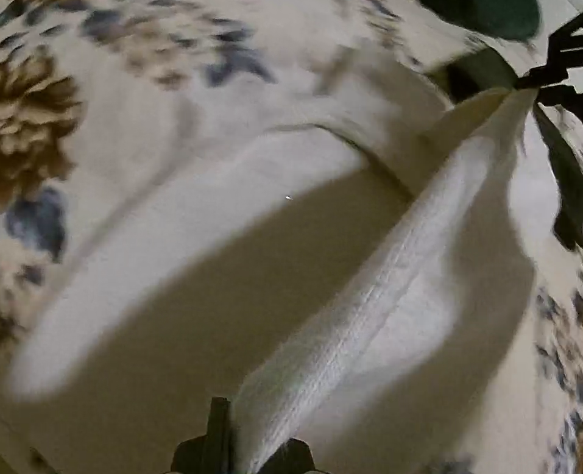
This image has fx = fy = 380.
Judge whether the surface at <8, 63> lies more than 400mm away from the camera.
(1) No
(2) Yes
1
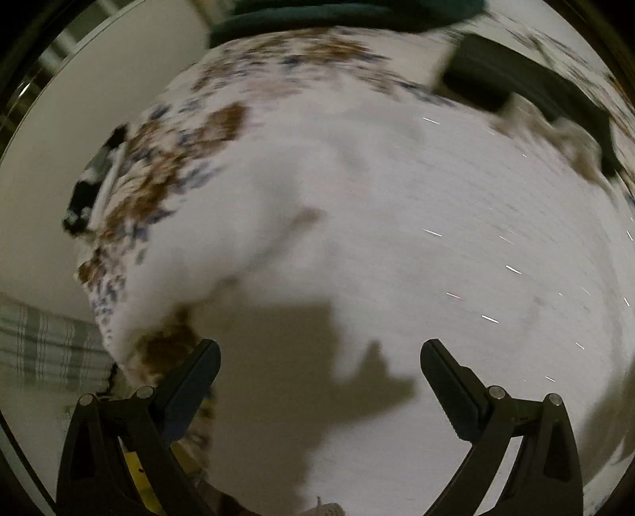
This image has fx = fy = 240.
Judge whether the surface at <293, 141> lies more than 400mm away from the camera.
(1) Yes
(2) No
2
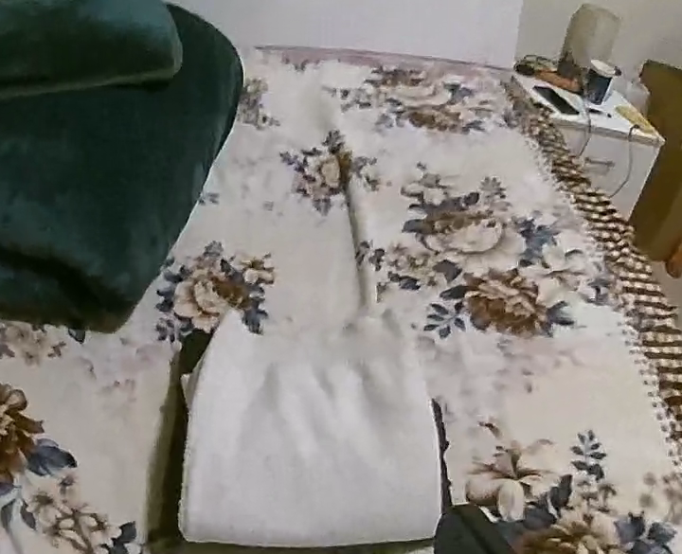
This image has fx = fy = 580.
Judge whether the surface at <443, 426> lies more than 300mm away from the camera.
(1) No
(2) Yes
2
